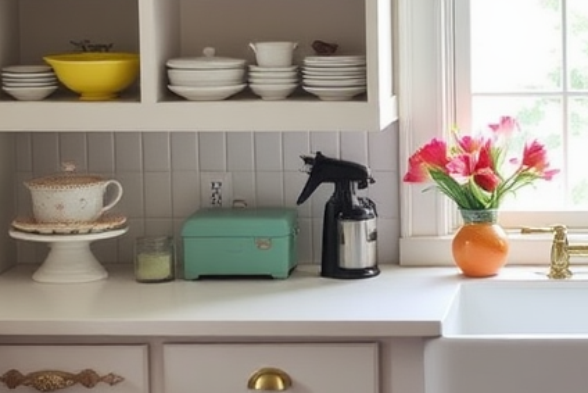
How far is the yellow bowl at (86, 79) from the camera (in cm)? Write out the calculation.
Opposite edges: (45, 63), (139, 63)
Actual span: about 20.3 cm
Span in pixels = 139 - 45 = 94 px
Focal length: about 1990 px
Depth = focal length * actual span / span in pixels = 1990 * 20.3 / 94 = 429.8 cm
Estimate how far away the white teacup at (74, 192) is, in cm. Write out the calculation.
Opposite edges: (31, 203), (122, 186)
Actual span: about 19.9 cm
Span in pixels = sqrt((122 - 31)^2 + (203 - 186)^2) = 93 px
Depth = focal length * actual span / span in pixels = 1990 * 19.9 / 93 = 425.8 cm
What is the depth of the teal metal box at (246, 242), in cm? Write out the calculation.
Opposite edges: (180, 242), (296, 241)
Actual span: about 25.2 cm
Span in pixels = sqrt((296 - 180)^2 + (242 - 241)^2) = 116 px
Depth = focal length * actual span / span in pixels = 1990 * 25.2 / 116 = 432.3 cm
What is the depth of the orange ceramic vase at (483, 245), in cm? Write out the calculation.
Opposite edges: (480, 220), (480, 278)
Actual span: about 12.6 cm
Span in pixels = 278 - 220 = 58 px
Depth = focal length * actual span / span in pixels = 1990 * 12.6 / 58 = 432.3 cm
